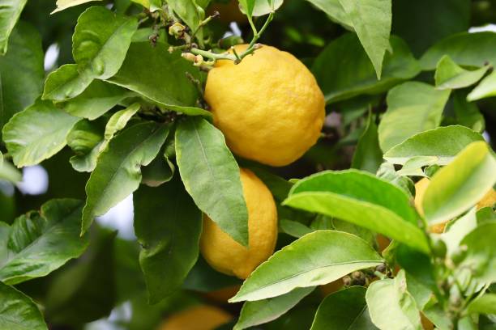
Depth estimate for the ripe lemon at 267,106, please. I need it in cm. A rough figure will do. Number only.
82
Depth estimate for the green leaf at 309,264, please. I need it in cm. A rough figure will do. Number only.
75
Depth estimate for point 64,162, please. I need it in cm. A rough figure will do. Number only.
103
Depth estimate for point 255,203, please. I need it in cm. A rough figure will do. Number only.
83
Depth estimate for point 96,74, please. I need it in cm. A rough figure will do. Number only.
81
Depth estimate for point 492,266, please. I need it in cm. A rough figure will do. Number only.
69
